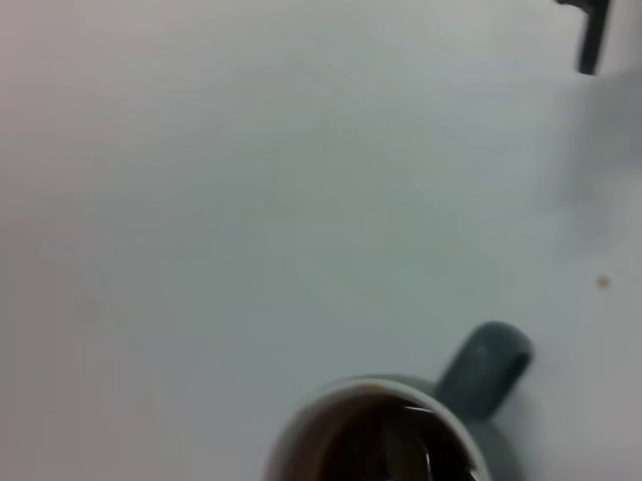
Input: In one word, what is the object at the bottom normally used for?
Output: Drinking
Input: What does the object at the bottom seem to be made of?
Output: It seems to be made of ceramic.
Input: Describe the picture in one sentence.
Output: A blurry view from above shows a grey mug with a dark inside on a pale surface, with part of a black object at the top right.
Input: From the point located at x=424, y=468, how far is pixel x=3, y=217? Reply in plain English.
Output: About 0.276 m apart.
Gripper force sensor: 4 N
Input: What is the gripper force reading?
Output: The gripper force reading is 4 N.
